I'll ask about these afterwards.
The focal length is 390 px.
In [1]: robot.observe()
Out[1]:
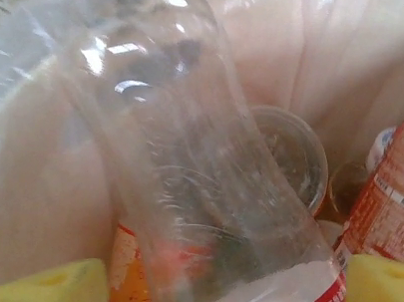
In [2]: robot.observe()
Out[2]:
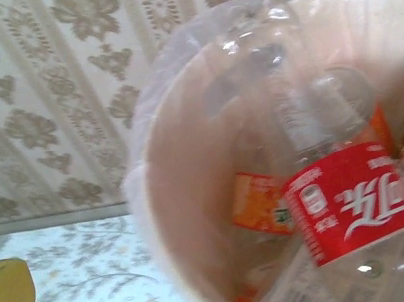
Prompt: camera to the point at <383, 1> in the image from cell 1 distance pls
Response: 0.180 m

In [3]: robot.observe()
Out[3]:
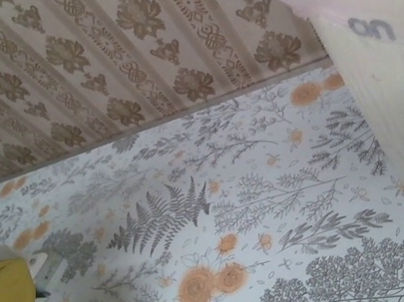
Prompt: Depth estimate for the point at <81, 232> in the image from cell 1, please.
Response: 0.209 m

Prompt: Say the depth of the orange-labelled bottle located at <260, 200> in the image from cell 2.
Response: 0.298 m

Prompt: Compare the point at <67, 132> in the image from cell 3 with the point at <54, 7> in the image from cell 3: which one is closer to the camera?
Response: the point at <54, 7> in the image from cell 3

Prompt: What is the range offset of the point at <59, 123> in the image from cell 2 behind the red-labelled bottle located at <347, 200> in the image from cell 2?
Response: 0.308 m

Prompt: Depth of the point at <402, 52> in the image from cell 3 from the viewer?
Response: 0.160 m

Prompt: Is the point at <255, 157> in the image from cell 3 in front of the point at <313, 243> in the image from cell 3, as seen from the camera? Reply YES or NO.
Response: NO

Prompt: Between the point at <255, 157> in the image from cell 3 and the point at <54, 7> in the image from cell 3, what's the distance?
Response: 0.334 m

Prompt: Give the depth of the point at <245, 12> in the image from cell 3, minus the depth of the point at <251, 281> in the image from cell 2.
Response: 0.185 m

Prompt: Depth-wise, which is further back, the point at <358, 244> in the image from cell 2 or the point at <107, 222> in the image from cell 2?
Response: the point at <107, 222> in the image from cell 2

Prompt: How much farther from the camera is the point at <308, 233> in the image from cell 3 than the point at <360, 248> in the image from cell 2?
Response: 0.200 m

